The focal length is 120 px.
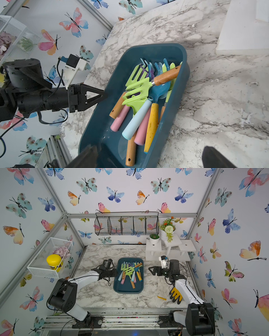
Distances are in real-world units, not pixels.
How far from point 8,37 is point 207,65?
2.132 feet

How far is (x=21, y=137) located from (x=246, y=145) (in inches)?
36.05

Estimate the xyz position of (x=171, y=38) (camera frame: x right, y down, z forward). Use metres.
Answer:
(0.127, -0.142, 0.393)

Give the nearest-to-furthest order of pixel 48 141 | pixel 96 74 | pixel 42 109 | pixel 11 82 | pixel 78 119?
pixel 11 82 → pixel 42 109 → pixel 78 119 → pixel 96 74 → pixel 48 141

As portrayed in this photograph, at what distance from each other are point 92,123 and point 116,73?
0.554 ft

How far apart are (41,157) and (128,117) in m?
0.64

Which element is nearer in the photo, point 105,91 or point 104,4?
point 105,91

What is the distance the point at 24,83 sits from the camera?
0.946ft

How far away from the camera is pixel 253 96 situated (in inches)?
7.51

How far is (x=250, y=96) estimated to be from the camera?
19.4cm

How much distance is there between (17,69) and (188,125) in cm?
37.3

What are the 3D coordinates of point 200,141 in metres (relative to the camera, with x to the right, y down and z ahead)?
(0.128, 0.106, 0.220)

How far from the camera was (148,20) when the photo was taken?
0.54 metres

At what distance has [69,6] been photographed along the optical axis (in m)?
0.71

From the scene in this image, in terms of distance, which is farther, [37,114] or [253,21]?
[37,114]

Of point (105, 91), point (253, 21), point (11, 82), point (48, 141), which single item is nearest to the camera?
point (253, 21)

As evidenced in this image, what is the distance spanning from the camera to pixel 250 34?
0.22 metres

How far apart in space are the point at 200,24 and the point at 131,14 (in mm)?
447

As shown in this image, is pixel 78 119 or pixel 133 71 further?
pixel 78 119

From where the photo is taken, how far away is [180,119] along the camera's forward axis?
0.865ft

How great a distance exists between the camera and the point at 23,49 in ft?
1.63

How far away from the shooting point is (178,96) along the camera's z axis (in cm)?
24.9

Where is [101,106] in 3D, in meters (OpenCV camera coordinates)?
(-0.104, 0.069, 0.397)
